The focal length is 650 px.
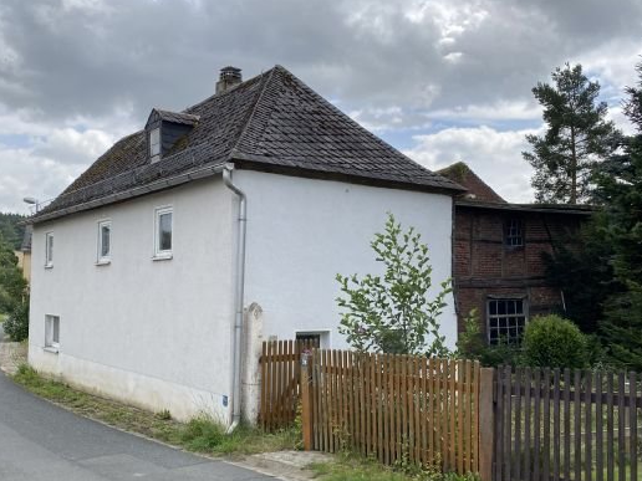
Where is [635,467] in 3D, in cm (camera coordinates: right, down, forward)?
(287, 209, 607)

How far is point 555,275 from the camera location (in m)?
18.8

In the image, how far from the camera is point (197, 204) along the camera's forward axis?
11.7 m

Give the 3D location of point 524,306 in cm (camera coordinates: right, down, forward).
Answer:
(574, 187, 1867)

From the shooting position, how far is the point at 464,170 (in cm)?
2892

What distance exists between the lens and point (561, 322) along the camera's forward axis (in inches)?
616

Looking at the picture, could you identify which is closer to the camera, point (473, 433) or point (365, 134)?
point (473, 433)

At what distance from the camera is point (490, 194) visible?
100 feet

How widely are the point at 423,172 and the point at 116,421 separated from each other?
8.02 m

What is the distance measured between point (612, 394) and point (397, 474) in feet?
8.82

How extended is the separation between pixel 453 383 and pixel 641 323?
273 inches

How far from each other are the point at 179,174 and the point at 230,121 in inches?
88.0

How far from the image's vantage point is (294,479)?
792cm

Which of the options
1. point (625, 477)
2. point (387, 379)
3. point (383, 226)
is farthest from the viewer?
point (383, 226)

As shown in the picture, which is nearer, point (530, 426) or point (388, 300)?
point (530, 426)

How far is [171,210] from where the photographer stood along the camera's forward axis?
41.4ft

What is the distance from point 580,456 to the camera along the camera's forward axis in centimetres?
660

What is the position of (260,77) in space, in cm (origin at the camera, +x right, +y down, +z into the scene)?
(-142, -382, 1526)

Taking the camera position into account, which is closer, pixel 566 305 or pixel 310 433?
pixel 310 433

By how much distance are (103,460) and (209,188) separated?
4.81 meters

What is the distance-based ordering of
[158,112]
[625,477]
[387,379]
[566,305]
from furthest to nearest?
[566,305] → [158,112] → [387,379] → [625,477]

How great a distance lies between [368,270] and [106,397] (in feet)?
22.9

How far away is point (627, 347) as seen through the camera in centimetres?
1325
